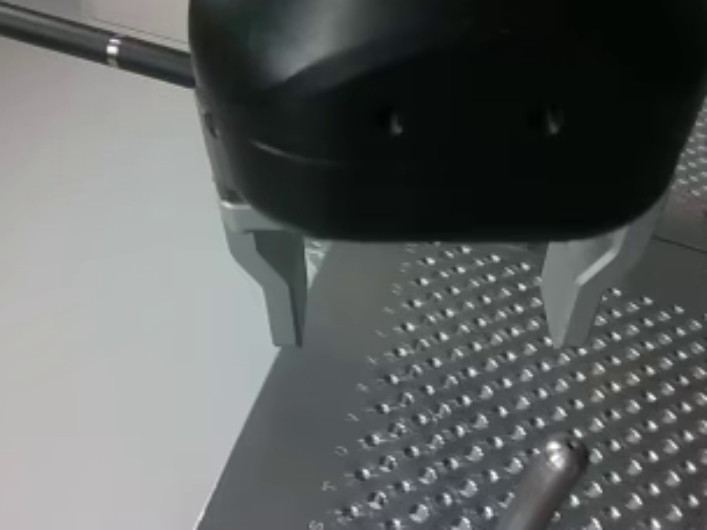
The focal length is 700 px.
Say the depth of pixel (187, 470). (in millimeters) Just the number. 331
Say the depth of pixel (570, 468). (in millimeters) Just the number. 168
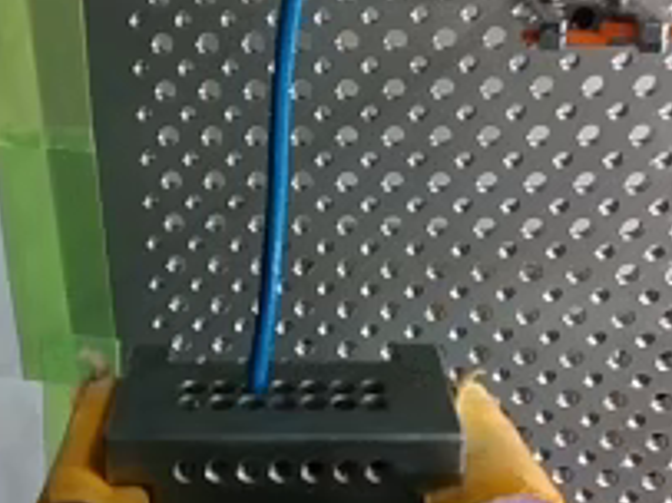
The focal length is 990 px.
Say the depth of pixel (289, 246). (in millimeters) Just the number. 451
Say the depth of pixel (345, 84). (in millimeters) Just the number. 426
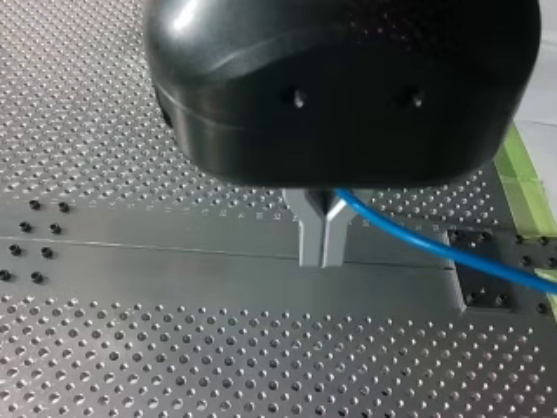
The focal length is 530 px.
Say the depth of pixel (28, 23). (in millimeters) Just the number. 791
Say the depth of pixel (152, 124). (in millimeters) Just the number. 669
